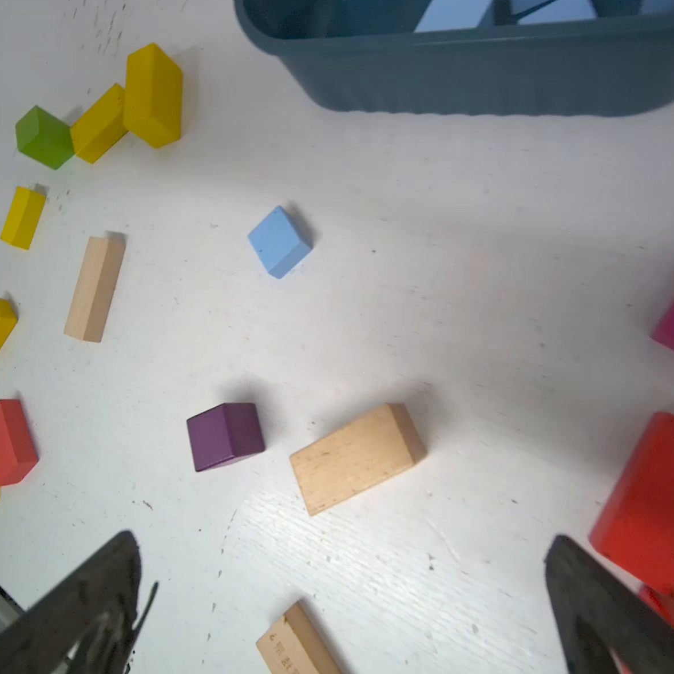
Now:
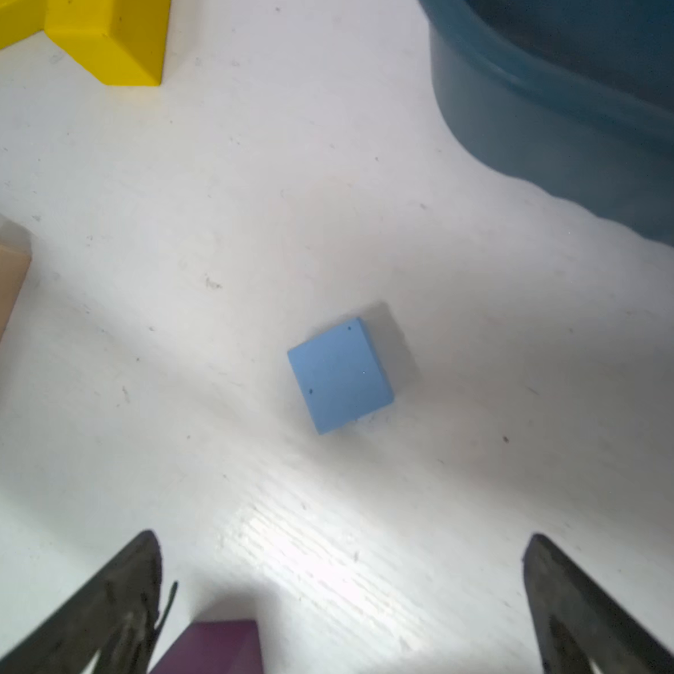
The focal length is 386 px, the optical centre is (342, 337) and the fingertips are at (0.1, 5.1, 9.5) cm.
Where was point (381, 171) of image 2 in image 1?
[290, 138]
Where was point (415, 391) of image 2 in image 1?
[323, 243]
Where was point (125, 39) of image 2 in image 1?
[157, 115]
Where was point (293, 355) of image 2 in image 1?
[251, 236]
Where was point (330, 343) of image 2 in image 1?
[269, 224]
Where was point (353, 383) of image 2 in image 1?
[285, 245]
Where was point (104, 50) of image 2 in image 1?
[149, 126]
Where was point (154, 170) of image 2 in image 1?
[181, 180]
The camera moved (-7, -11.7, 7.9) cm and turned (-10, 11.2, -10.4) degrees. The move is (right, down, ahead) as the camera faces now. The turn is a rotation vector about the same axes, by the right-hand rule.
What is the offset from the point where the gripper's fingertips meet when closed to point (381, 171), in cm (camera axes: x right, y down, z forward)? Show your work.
In image 1: (290, 138)
Lens distortion: small, but non-square pixels can throw off triangulation
Depth by eye: about 14.5 cm
Right of the camera: about 1.5 cm
Down from the camera: about -5.8 cm
From the fingertips = (right, down, depth) - fingertips = (1.5, -5.8, 14.5) - (0.1, 5.1, 9.5) = (1.4, -10.9, 5.0) cm
Between the fingers? no
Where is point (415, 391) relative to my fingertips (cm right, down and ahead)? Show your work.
In image 1: (323, 243)
Lens distortion: small
Without the rotation = (323, 243) rotated by (10, -11.2, 10.4) degrees = (268, 155)
Disparity in y = 155 - 391 = -236 px
Pixels from centre = 155 - 337 = -182 px
Depth = (focal length * move down - pixels from centre * move ahead) / disparity = (386 * (-11.7) - (-182) * 7.9) / (-236) = (-4516.2 - (-1437.8)) / (-236) = -3078.4 / (-236) = 13.0 cm
Right of the camera = (x - centre x) * depth / focal length = (415 - 342) * 13.0 / 386 = 2.5 cm
Down from the camera = (y - centre y) * depth / focal length = (391 - 337) * 13.0 / 386 = 1.8 cm
From the fingertips = (right, down, depth) - fingertips = (2.5, 1.8, 13.0) - (0.1, 5.1, 9.5) = (2.4, -3.3, 3.5) cm
Between the fingers? no
